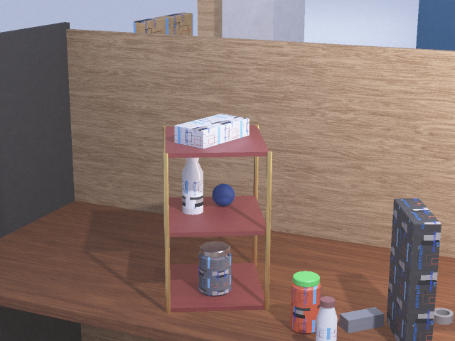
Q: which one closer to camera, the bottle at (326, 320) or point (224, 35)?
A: The bottle at (326, 320).
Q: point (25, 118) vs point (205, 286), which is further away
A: Point (25, 118).
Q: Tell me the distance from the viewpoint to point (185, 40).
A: ~243 cm.
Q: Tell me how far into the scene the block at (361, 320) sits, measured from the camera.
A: ~184 cm.
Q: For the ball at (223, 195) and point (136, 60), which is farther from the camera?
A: Point (136, 60).
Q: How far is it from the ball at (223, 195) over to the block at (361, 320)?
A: ~45 cm.
